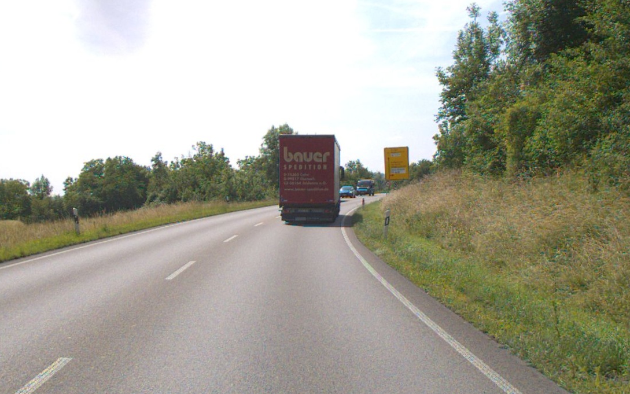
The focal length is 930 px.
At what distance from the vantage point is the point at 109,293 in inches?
551

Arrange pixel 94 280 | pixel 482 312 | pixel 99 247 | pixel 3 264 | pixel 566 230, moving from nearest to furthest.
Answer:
pixel 482 312 → pixel 94 280 → pixel 566 230 → pixel 3 264 → pixel 99 247

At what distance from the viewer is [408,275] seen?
17606 millimetres

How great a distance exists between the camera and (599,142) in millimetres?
22590

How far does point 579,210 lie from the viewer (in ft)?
55.6

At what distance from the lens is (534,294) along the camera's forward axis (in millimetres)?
14173

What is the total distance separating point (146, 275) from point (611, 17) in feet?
44.1

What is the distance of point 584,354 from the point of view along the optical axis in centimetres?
885

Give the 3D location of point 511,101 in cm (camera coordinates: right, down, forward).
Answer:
(715, -333, 3434)

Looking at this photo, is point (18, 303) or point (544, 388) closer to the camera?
point (544, 388)

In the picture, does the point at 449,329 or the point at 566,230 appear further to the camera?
the point at 566,230

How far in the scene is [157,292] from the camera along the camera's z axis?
46.2 ft

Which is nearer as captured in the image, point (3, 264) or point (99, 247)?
point (3, 264)

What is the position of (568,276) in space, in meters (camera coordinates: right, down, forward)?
(3.67, 1.10, 13.70)

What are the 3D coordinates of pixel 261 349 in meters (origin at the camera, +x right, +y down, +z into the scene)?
(-0.52, 1.42, 9.15)

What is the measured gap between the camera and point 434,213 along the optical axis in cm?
3218

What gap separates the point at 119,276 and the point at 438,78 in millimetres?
28769

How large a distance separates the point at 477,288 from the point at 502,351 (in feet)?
17.3

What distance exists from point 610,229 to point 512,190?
1360cm

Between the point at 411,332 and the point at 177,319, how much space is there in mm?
2868

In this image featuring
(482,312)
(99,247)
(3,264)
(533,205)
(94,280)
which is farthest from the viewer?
(99,247)

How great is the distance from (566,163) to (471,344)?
15.8m

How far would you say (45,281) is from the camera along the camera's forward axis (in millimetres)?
15911
